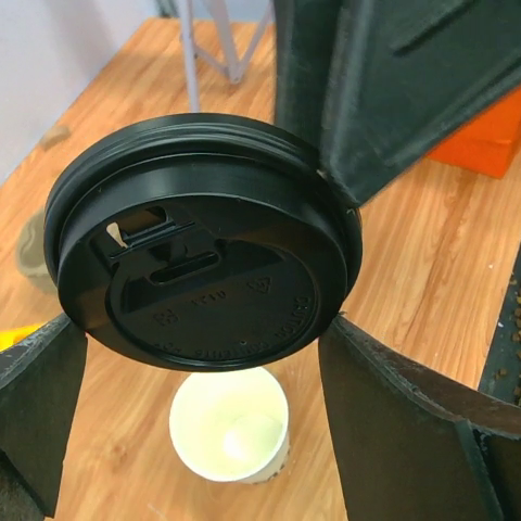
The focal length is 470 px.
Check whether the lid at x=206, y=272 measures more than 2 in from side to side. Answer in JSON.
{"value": true}
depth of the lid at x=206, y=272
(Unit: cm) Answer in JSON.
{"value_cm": 11.6}
